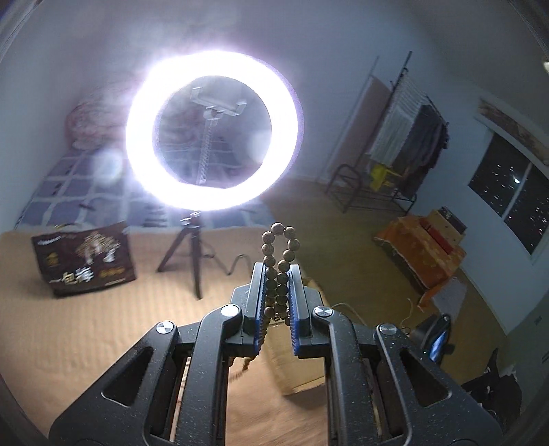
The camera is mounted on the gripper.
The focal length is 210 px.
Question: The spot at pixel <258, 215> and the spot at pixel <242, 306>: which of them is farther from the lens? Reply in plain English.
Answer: I'd go with the spot at pixel <258, 215>.

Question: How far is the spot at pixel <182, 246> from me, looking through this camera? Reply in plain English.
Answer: Approximately 53.3 cm.

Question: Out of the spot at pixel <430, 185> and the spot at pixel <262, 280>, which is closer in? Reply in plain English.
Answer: Pretty sure it's the spot at pixel <262, 280>.

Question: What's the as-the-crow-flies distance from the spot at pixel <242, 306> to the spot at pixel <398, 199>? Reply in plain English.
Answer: Roughly 349.1 cm.

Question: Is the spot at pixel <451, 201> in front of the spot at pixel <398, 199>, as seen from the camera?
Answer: yep

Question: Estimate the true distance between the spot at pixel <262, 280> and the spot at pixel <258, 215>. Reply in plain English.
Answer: Around 69.7 cm.

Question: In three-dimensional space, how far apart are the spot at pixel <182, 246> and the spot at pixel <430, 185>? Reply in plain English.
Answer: About 316.3 cm, straight-line.

